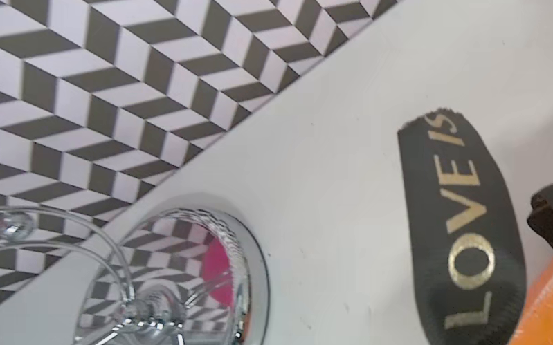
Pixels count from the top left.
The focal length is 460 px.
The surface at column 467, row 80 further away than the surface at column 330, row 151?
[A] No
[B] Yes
[A] No
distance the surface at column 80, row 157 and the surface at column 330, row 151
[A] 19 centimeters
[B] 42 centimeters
[A] 19 centimeters
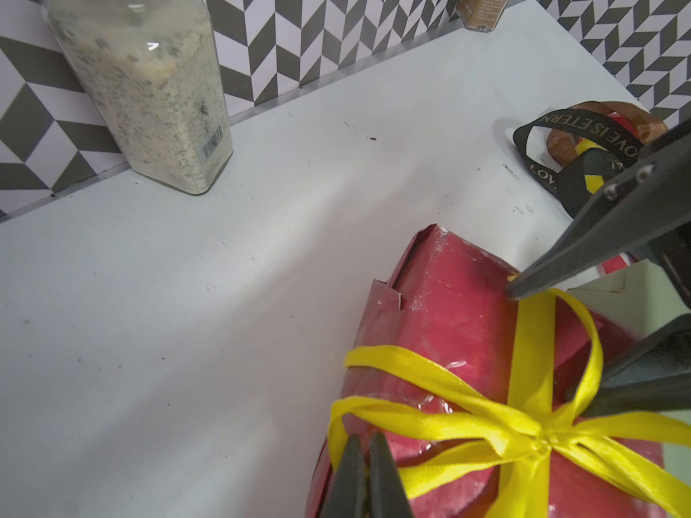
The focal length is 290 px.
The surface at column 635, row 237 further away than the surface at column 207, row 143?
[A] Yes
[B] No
[B] No
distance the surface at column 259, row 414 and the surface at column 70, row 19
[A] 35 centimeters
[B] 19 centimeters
[B] 19 centimeters
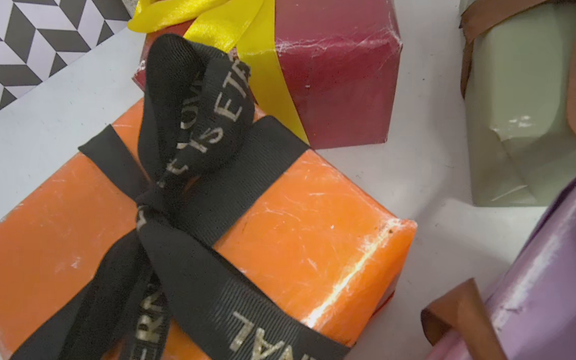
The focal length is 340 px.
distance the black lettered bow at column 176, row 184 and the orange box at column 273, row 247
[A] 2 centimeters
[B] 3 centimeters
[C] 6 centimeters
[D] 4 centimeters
[D] 4 centimeters
